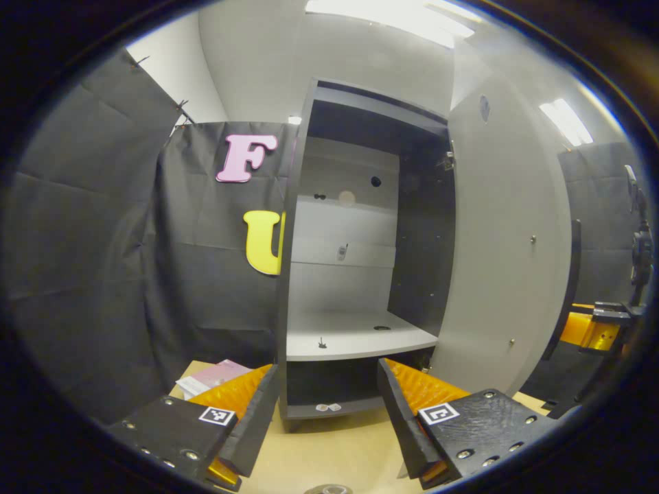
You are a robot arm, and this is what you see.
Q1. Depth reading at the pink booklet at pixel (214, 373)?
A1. 0.528 meters

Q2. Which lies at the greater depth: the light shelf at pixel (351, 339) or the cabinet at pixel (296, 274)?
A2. the cabinet

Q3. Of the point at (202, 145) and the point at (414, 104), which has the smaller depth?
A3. the point at (414, 104)

